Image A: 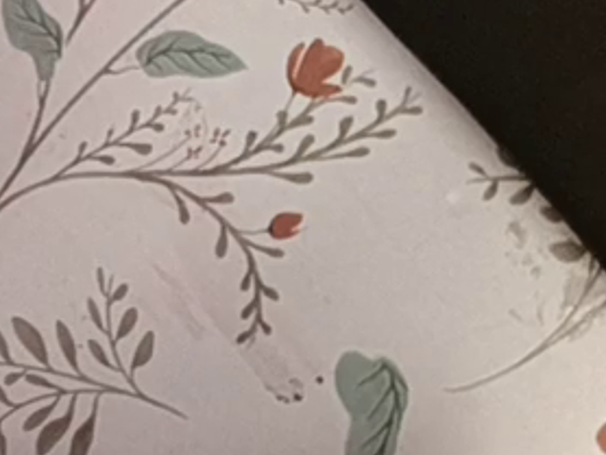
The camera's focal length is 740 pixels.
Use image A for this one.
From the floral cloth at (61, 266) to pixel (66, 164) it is 2.1 cm.
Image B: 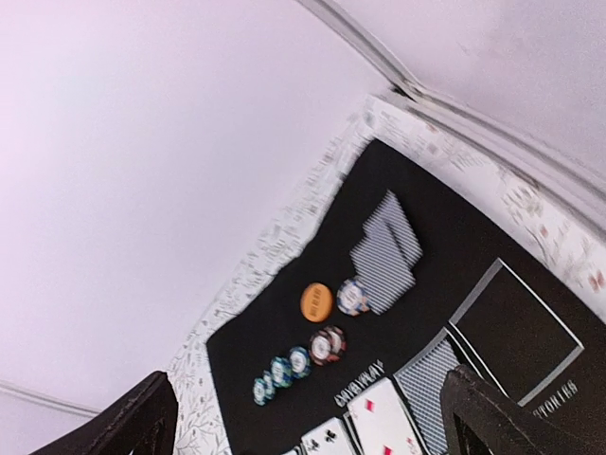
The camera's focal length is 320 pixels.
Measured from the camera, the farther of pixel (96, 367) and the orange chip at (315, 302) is pixel (96, 367).
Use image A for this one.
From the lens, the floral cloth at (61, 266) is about 14.6 cm away.
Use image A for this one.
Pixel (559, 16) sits 12.7 cm from the camera.
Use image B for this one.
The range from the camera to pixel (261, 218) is 56.9 cm.
